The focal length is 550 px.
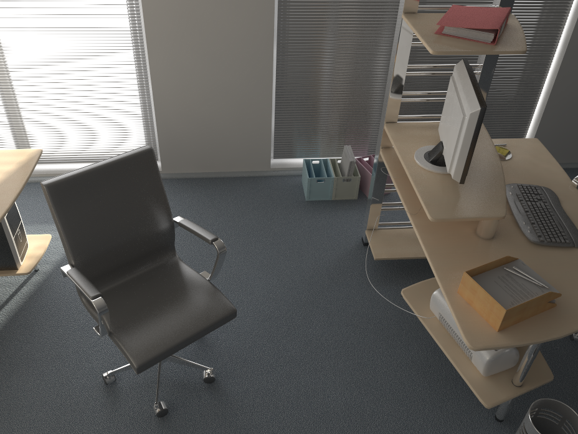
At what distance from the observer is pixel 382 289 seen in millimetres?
3249

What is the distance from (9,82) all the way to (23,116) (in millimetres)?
245

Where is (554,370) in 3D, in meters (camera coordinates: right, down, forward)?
(1.36, 0.78, 2.85)

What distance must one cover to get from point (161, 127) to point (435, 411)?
2.50m

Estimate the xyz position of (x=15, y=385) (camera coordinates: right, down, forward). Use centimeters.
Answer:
(-132, 81, 264)

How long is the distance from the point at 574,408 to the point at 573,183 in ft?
3.66

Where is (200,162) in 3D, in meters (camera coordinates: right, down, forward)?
(-0.65, -0.40, 4.03)

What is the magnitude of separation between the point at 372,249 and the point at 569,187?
110 centimetres

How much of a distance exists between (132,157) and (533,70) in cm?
298

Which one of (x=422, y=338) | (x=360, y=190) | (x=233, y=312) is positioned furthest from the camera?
(x=360, y=190)

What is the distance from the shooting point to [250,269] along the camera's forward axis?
10.9 ft

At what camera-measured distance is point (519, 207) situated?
267 cm

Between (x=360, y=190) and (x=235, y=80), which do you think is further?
(x=360, y=190)

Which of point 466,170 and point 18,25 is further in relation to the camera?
point 18,25

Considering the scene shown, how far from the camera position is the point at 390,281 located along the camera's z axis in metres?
3.31

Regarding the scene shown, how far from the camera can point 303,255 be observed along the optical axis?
3451 millimetres

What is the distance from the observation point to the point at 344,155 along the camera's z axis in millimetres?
3920

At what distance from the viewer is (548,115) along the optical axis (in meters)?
4.10

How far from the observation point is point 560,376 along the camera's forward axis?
111 inches

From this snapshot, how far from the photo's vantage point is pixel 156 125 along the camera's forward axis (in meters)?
3.95

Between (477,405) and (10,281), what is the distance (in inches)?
103

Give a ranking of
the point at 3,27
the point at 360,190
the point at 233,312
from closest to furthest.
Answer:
the point at 233,312
the point at 3,27
the point at 360,190

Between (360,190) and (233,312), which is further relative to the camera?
(360,190)
